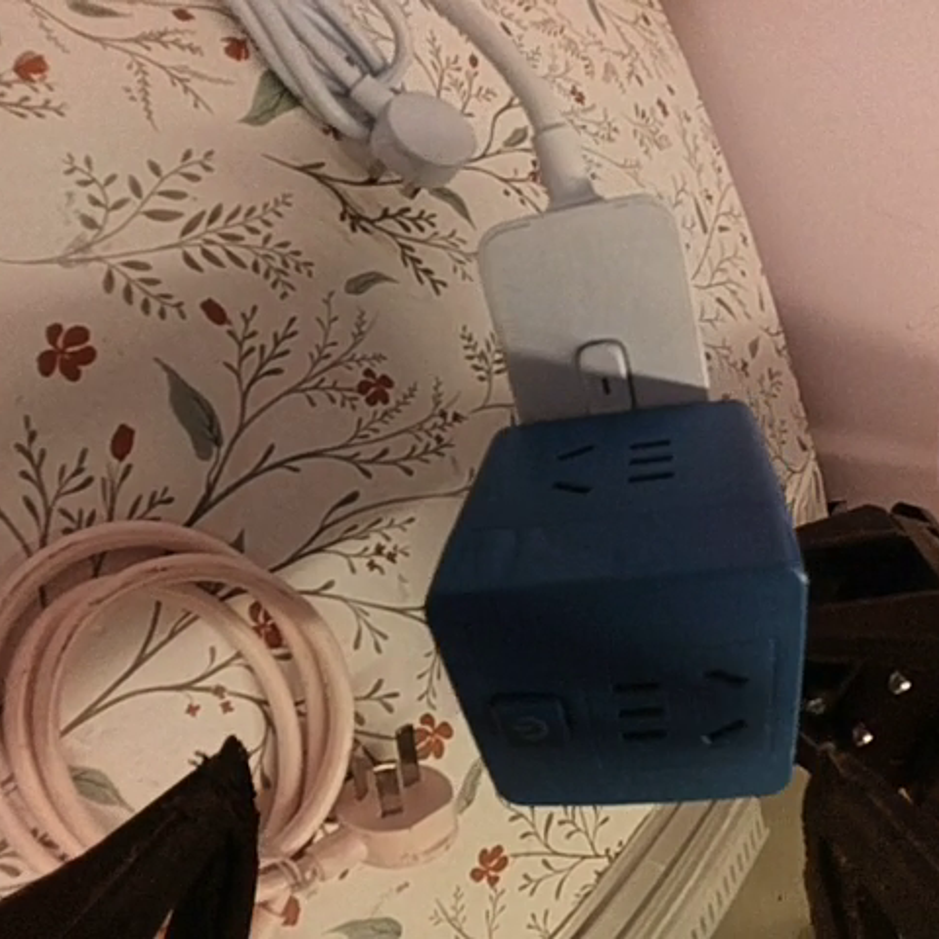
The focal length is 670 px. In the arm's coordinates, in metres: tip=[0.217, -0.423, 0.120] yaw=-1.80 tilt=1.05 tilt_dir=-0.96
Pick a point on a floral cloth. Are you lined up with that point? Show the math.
Floral cloth: pixel (178, 317)
Spot straight below the gripper: (224, 713)
Offset right in the image ≈ -0.027 m
Offset up in the image ≈ 0.111 m
Image right, in the arm's axes = (cos(yaw), sin(yaw)) = (cos(-1.80), sin(-1.80)) = (-0.227, -0.974)
Image up, in the arm's axes = (-sin(yaw), cos(yaw)) = (0.974, -0.227)
Move = offset right * image right + offset up * image up = -0.027 * (-0.227, -0.974) + 0.111 * (0.974, -0.227) = (0.114, 0.001) m
Goal = tip + move = (0.217, -0.423) + (0.114, 0.001) = (0.331, -0.422) m
Length of the move = sqrt(0.114^2 + 0.001^2) = 0.114 m
Lined up (within 0.02 m)? 0.114 >= 0.02, so no
